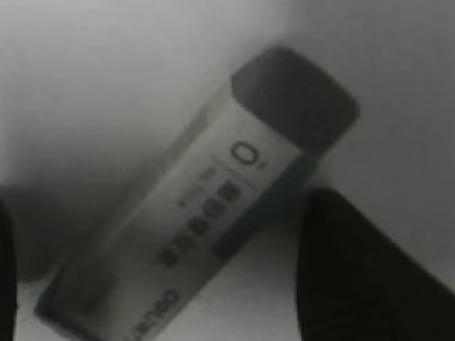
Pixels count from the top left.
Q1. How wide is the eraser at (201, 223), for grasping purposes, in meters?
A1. 0.018m

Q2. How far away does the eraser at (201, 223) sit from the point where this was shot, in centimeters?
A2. 11.2cm

